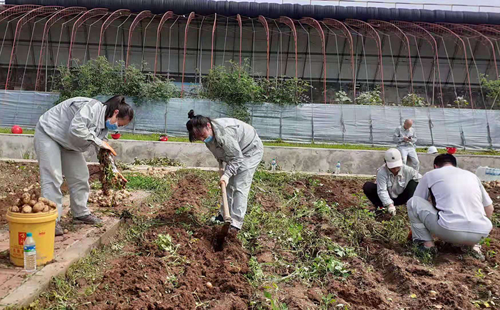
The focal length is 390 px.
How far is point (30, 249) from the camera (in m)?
2.992
